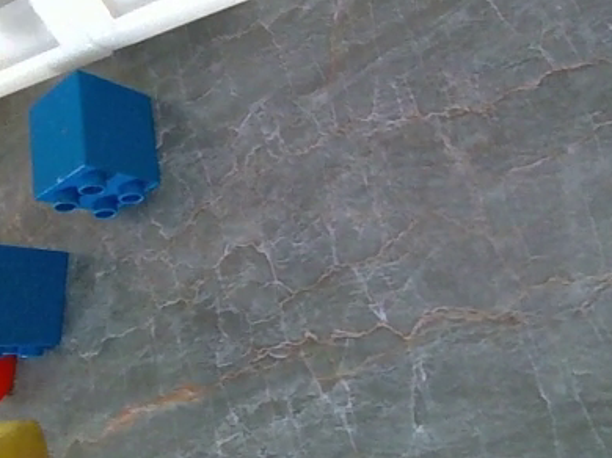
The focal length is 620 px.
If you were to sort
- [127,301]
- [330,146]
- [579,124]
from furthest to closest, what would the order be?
[127,301] → [330,146] → [579,124]

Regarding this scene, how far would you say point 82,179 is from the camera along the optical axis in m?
0.216

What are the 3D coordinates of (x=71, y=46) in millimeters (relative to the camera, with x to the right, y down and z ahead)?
(-82, -64, 221)

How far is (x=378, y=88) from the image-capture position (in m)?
0.178

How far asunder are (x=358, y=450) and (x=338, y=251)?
5.5 cm

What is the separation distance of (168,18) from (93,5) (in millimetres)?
28

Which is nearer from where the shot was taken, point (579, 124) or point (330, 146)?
point (579, 124)

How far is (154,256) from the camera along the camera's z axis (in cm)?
23.0

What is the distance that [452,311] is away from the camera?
0.155 metres

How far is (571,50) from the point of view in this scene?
0.144 metres

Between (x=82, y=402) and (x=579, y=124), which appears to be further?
(x=82, y=402)

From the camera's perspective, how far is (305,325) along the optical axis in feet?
0.601

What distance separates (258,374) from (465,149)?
93 millimetres

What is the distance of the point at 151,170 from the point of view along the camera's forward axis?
22.9 cm

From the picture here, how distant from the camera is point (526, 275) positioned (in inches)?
5.69

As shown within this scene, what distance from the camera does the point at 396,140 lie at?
0.172 meters

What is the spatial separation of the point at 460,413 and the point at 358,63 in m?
0.104

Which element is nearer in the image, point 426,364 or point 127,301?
point 426,364

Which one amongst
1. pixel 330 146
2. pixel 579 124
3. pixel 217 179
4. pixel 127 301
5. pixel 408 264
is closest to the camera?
pixel 579 124

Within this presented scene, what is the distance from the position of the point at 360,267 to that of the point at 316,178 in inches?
1.27

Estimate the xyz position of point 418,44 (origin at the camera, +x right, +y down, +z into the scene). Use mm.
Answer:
(32, -53, 172)

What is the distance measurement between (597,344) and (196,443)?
13.1cm

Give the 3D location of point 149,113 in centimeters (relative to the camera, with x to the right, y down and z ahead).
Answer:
(-5.9, -4.4, 23.8)
